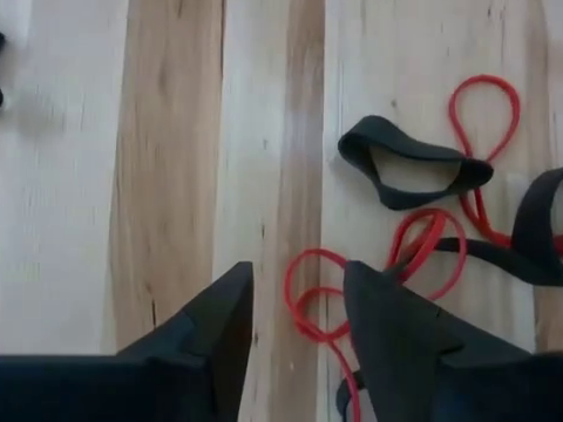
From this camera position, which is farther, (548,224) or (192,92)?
(192,92)

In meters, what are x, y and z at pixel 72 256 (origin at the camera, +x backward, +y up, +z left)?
(-0.153, -0.019, 0.086)

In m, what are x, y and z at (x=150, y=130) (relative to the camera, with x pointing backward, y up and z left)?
(-0.160, 0.034, 0.056)

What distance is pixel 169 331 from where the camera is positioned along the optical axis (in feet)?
0.209

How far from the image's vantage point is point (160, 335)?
6.2 centimetres

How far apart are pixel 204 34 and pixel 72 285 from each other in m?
0.121

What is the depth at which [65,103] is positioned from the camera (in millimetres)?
160

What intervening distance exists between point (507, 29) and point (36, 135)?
0.210 m

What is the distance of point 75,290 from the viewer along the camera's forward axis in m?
0.151

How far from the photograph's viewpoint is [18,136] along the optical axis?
0.517 feet

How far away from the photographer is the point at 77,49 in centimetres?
16.3

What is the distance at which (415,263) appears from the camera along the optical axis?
136 mm

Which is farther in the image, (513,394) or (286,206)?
(286,206)

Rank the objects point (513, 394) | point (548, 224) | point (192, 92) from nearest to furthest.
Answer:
point (513, 394) → point (548, 224) → point (192, 92)

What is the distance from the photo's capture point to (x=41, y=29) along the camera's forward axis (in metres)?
0.164

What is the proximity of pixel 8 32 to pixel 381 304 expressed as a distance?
192 millimetres

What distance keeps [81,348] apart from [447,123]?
178mm

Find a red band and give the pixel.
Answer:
(316, 306)
